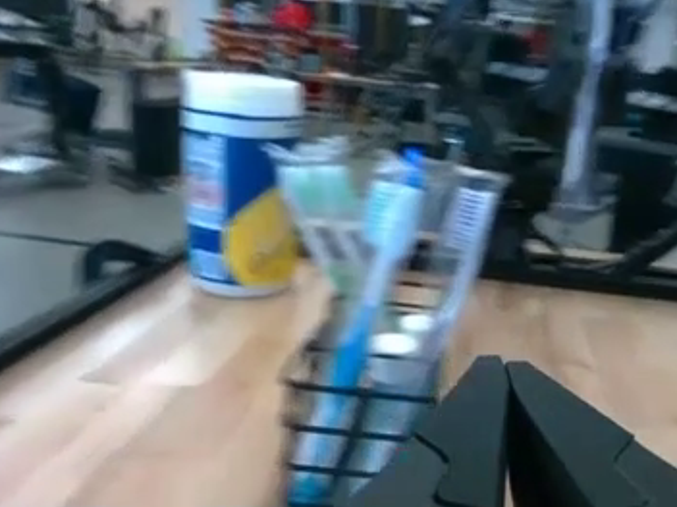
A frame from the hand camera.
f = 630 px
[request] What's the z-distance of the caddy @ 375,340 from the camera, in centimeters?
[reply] 33.3
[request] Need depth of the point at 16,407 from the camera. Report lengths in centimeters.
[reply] 50.3
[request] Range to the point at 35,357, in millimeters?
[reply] 573
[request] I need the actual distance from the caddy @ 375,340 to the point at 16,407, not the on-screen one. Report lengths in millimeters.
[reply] 314
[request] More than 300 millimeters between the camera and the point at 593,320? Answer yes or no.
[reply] yes
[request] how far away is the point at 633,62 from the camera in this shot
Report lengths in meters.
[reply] 0.513
